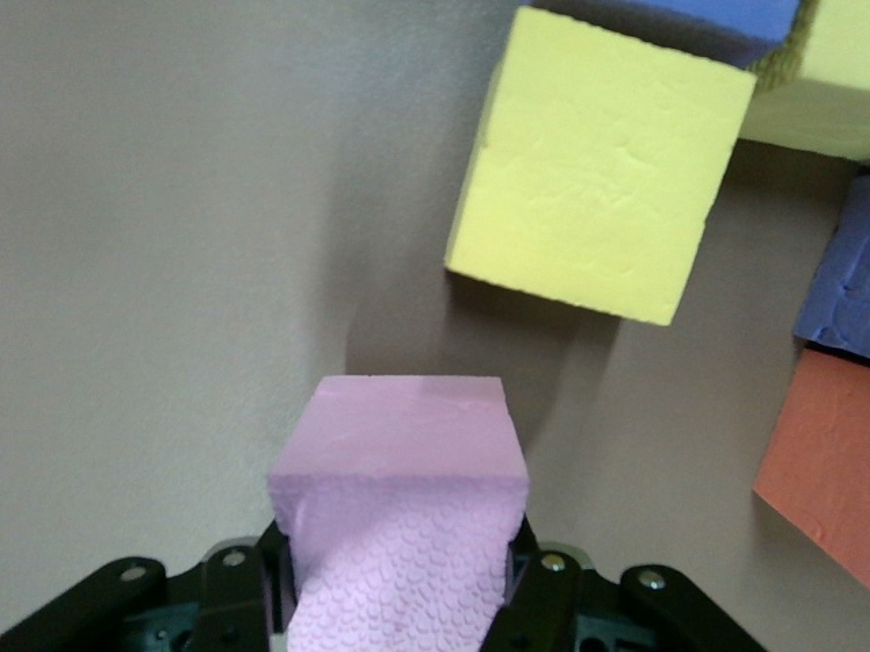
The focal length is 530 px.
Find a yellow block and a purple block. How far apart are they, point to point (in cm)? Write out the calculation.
Yellow block: pixel (608, 129), depth ≈ 12.4 cm
Purple block: pixel (400, 478), depth ≈ 11.7 cm
Gap across the image ≈ 9.4 cm
Depth gap = 12.4 - 11.7 = 0.7 cm
Total distance = √(gap across the image² + depth gap²) = √(9.4² + 0.7²) = 9.4 cm
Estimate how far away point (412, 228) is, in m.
0.184
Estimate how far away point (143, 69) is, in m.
0.173
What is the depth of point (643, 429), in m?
0.199
